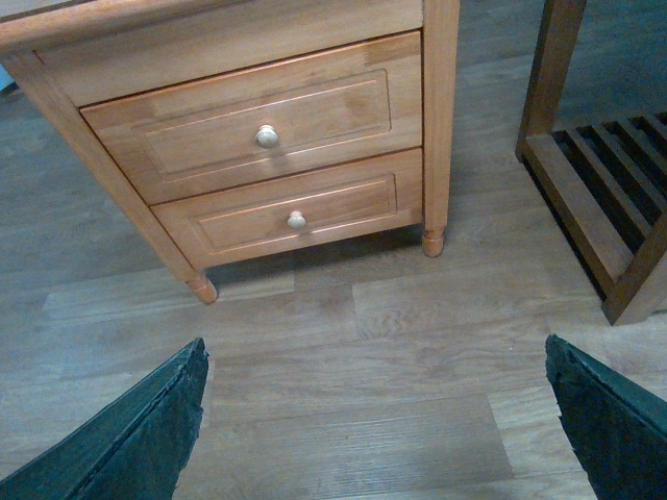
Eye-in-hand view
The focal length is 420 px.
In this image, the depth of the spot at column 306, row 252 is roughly 779mm.
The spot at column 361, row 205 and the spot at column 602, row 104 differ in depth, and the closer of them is the spot at column 361, row 205.
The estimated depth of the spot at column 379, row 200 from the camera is 592mm.
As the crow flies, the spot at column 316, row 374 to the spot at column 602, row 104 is 840mm.
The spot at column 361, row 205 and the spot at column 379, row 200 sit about 28mm from each other.
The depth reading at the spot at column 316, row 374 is 631mm.
